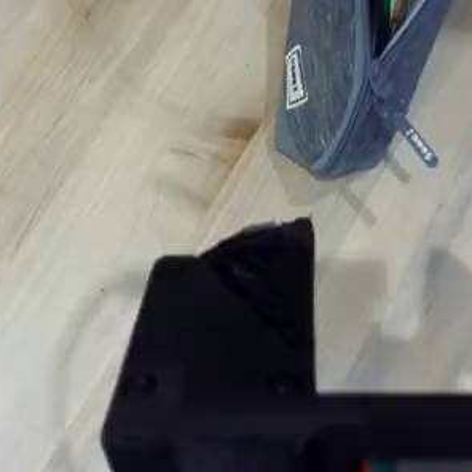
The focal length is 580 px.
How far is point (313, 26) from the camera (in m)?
0.356
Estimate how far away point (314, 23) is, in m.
0.354
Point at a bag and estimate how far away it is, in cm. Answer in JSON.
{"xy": [357, 55], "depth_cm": 32.7}
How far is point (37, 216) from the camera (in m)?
0.385
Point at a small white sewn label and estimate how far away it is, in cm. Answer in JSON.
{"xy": [297, 98], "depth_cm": 37.0}
